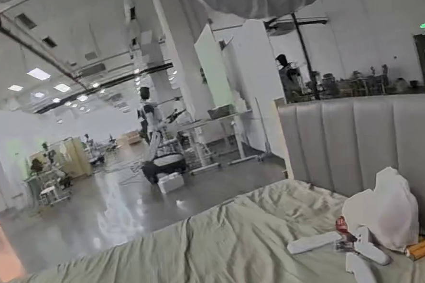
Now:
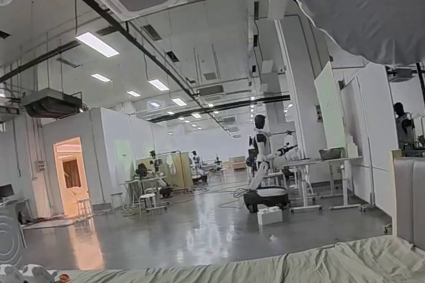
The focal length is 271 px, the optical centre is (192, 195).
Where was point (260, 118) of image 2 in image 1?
[144, 90]
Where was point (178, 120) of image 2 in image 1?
[65, 107]
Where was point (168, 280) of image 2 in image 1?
[79, 271]
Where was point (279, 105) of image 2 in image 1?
[163, 74]
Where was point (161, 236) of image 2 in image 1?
[72, 227]
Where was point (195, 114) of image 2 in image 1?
[81, 97]
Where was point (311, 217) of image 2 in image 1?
[212, 176]
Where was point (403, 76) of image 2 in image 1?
[284, 29]
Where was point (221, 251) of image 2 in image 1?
[135, 227]
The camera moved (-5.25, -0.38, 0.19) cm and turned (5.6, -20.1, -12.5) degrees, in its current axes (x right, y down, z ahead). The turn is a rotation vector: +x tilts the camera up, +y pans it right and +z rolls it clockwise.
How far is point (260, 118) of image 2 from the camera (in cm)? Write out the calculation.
In image 1: (144, 90)
Lens distortion: too large to triangulate
Depth ≈ 420.1 cm
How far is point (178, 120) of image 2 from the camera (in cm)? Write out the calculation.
In image 1: (65, 107)
Lens distortion: too large to triangulate
Depth ≈ 785.5 cm
